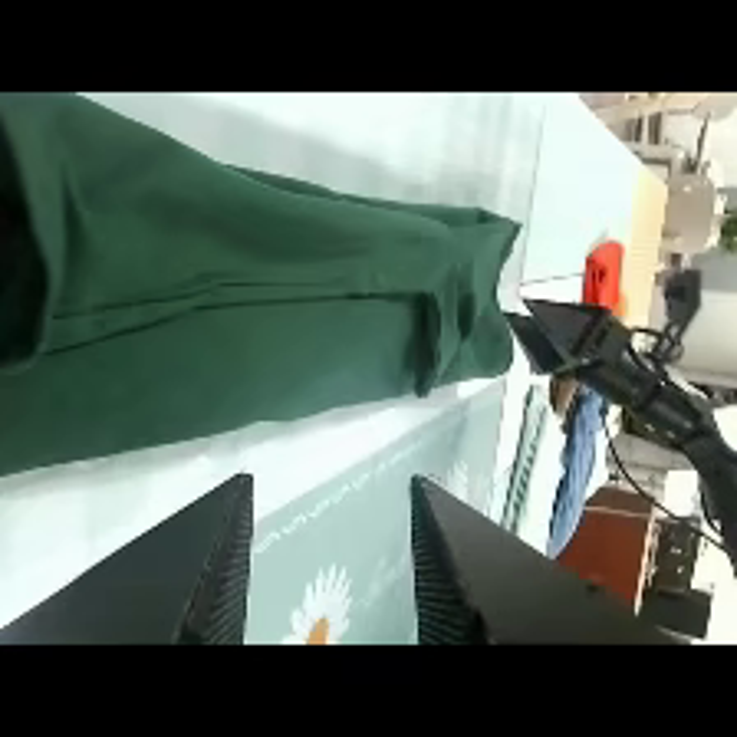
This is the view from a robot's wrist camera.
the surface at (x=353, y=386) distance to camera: 0.506 metres.
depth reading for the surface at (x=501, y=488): 1.040 metres.
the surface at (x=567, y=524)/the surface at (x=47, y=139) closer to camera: The surface at (x=47, y=139).
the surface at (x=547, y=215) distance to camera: 1.017 metres.
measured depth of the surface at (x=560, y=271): 1.151 metres.
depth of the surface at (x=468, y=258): 0.629 metres.
